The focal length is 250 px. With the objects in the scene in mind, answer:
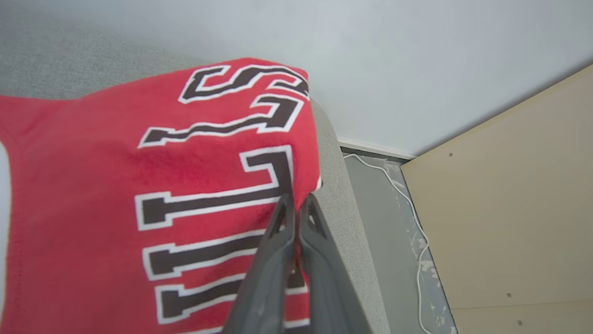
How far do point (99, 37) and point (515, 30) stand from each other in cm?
71.1

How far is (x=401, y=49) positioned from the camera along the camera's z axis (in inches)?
20.09

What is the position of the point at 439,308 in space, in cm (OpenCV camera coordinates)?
(51.9, 51.4, 88.0)

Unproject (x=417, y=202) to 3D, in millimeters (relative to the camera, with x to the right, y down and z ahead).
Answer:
(493, 144, 1009)

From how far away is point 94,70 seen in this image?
0.756ft

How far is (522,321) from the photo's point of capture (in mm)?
698

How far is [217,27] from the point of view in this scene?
41.2 centimetres

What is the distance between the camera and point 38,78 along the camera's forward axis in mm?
200

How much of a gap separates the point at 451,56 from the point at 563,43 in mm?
269

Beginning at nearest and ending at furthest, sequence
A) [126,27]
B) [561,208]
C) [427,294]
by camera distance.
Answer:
[126,27] < [561,208] < [427,294]

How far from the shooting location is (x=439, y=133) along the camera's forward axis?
0.862 meters

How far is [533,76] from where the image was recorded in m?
0.635

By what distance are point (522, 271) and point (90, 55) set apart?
1060mm

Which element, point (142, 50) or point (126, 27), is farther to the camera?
point (126, 27)

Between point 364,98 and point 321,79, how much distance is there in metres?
0.144

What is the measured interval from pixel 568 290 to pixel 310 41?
0.896 metres

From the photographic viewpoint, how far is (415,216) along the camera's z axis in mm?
1011

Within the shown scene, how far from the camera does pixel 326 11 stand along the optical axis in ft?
1.361

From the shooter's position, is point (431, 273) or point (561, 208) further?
point (431, 273)

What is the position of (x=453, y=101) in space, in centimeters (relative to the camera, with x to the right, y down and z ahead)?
(44.7, -18.5, 70.4)

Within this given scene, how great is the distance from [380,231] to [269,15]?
75.7 centimetres

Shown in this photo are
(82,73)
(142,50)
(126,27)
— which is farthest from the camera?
(126,27)

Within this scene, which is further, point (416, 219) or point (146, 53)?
point (416, 219)
